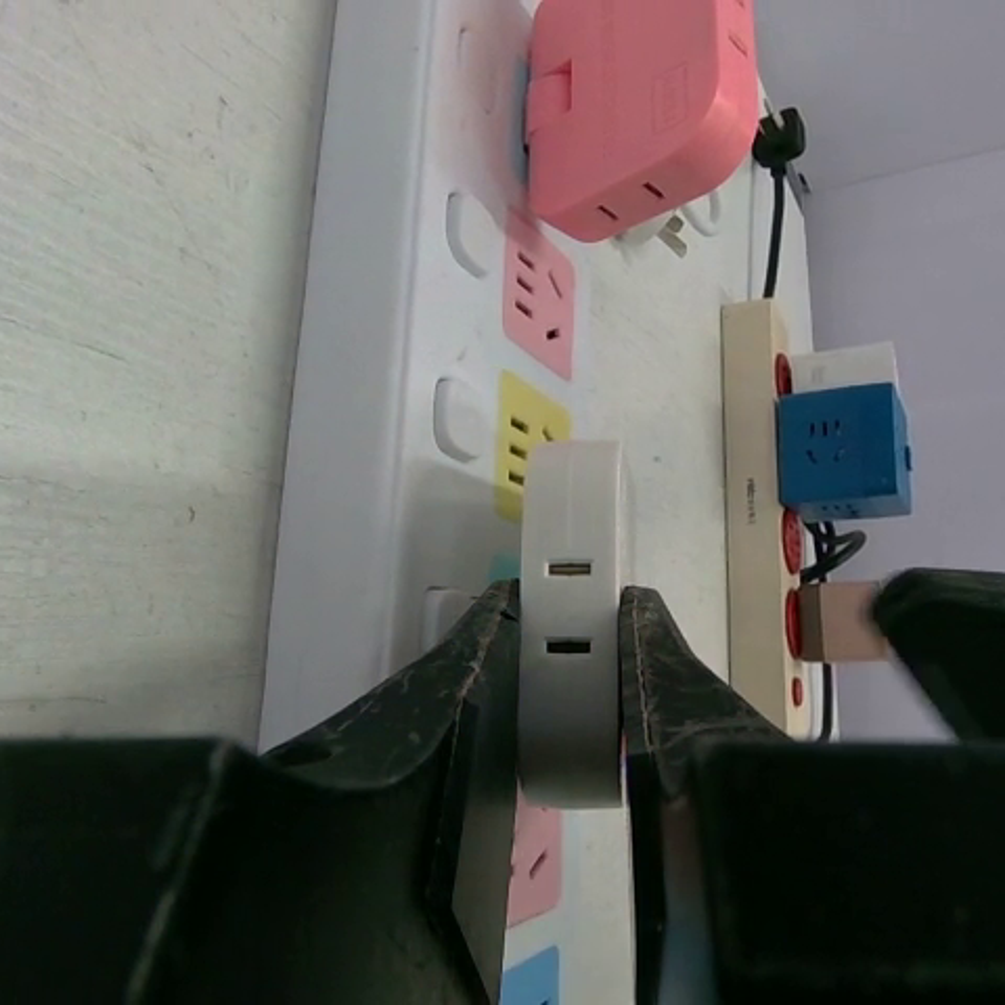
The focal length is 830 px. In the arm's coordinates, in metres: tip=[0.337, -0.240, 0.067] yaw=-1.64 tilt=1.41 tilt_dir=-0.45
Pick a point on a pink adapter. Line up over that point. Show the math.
Pink adapter: at (645, 84)
Where the gripper would land: (452, 611)
Offset right in the picture ≈ -0.001 m
Offset up in the picture ≈ 0.110 m
Picture right, in the arm's axes = (cos(yaw), sin(yaw)) = (cos(-1.64), sin(-1.64)) = (-0.069, -0.998)
Picture up, in the arm's axes = (-sin(yaw), cos(yaw)) = (0.998, -0.069)
Move = offset right × picture right + offset up × picture up = -0.001 × (-0.069, -0.998) + 0.110 × (0.998, -0.069) = (0.110, -0.007) m
Goal = tip + move = (0.337, -0.240) + (0.110, -0.007) = (0.447, -0.247) m
Length of the move = √(0.110² + (-0.007)²) = 0.110 m
Lined up already (within 0.02 m)? 0.110 ≥ 0.02, so no
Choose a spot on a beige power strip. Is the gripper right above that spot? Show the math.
Beige power strip: at (767, 675)
Where the gripper would land: (452, 611)
Offset right in the picture ≈ 0.286 m
Offset up in the picture ≈ 0.010 m (as if seen from straight overhead; perspective puts the point's pixel below the landing spot)
Picture right, in the arm's axes = (cos(yaw), sin(yaw)) = (cos(-1.64), sin(-1.64)) = (-0.069, -0.998)
Picture up, in the arm's axes = (-sin(yaw), cos(yaw)) = (0.998, -0.069)
Move = offset right × picture right + offset up × picture up = 0.286 × (-0.069, -0.998) + 0.010 × (0.998, -0.069) = (-0.010, -0.286) m
Goal = tip + move = (0.337, -0.240) + (-0.010, -0.286) = (0.327, -0.526) m
Length of the move = √((-0.010)² + (-0.286)²) = 0.286 m
Lined up (within 0.02 m)? 0.286 ≥ 0.02, so no
